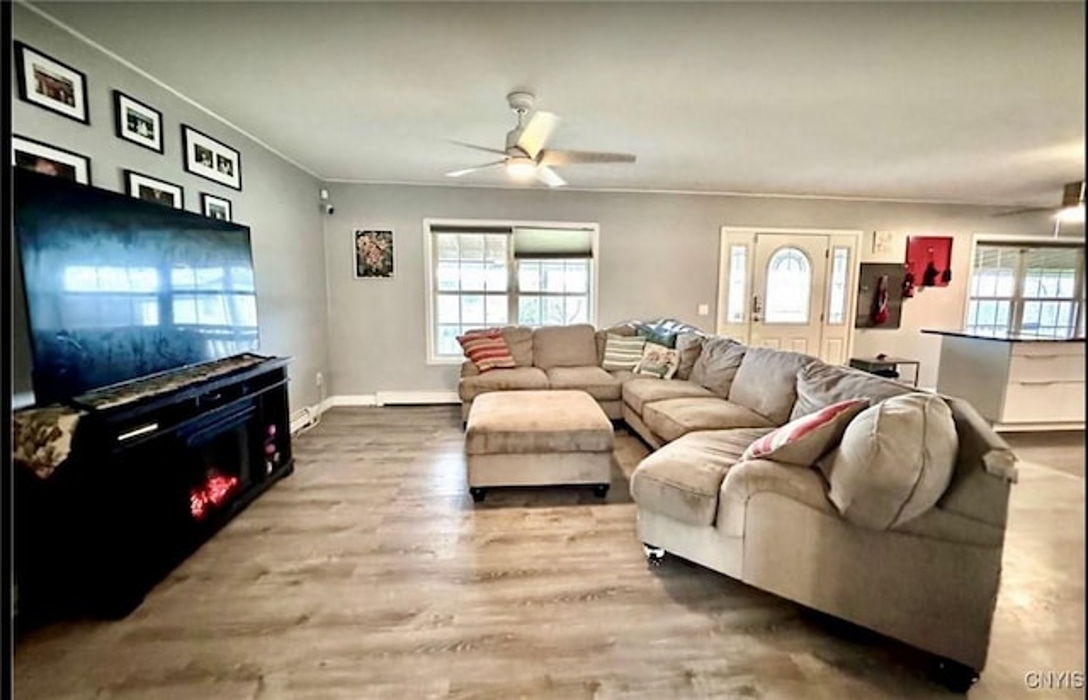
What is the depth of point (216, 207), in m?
3.388
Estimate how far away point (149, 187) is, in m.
2.805
